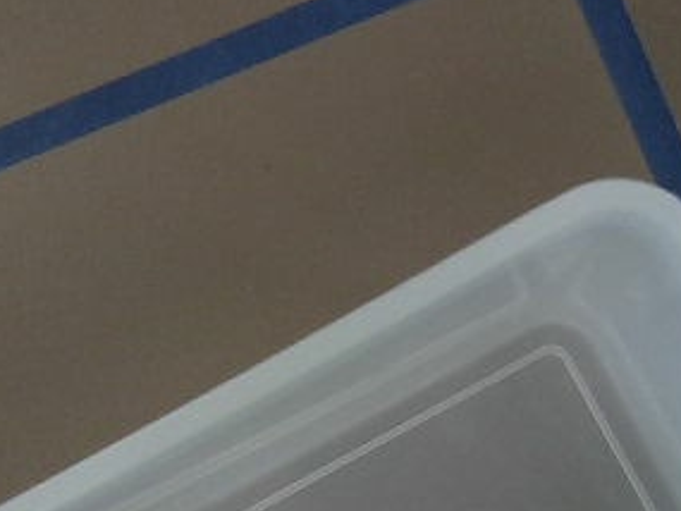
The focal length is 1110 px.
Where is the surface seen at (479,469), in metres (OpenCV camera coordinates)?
(0.032, 0.050, 0.256)

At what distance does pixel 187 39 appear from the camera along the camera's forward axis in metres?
0.280

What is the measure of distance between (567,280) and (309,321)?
0.204 feet

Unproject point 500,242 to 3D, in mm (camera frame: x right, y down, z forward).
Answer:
(23, -2, 159)

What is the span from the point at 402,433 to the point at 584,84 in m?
0.095

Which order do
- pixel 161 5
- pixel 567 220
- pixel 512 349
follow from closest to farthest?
1. pixel 567 220
2. pixel 512 349
3. pixel 161 5

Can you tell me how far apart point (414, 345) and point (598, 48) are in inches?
3.33

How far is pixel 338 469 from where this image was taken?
26.0cm

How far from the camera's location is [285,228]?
271 millimetres

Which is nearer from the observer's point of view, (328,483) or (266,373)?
(266,373)

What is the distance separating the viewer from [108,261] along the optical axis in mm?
275

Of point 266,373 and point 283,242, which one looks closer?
point 266,373

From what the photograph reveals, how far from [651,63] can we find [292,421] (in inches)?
4.78

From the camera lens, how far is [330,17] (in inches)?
10.88

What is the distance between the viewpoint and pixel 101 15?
283 mm

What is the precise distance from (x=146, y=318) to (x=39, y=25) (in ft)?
0.255

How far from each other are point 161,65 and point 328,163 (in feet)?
0.157

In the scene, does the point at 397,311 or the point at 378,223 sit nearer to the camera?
the point at 397,311

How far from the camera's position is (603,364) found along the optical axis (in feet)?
0.839

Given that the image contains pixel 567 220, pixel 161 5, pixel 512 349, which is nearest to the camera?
pixel 567 220

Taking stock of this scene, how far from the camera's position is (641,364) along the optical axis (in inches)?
10.01

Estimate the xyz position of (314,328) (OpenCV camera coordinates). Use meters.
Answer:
(-0.006, 0.017, 0.266)

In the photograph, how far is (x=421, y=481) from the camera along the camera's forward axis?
0.257 meters
